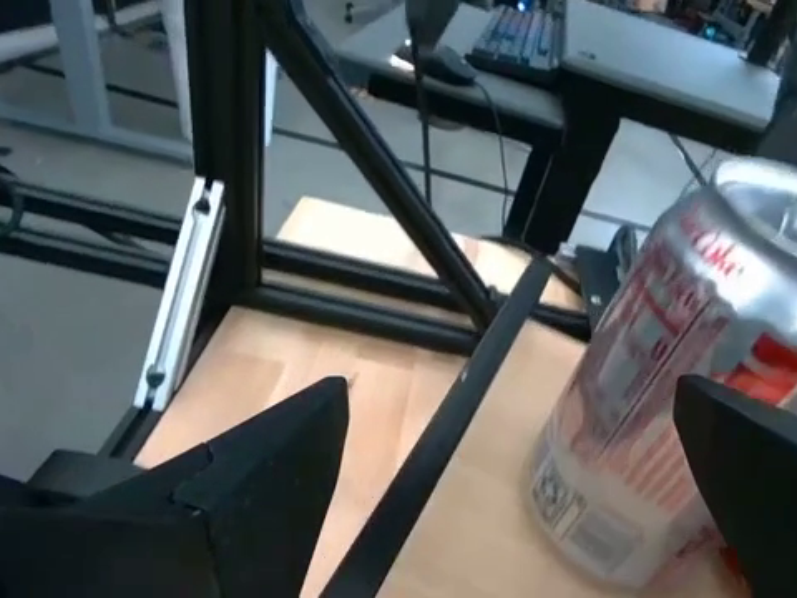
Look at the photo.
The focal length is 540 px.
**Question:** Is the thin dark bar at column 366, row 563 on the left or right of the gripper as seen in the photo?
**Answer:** left

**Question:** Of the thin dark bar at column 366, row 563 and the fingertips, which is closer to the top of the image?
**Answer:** the fingertips

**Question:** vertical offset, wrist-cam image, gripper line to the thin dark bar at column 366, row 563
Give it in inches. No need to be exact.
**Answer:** down: 2

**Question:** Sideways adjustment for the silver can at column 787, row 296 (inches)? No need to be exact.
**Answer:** right: 2

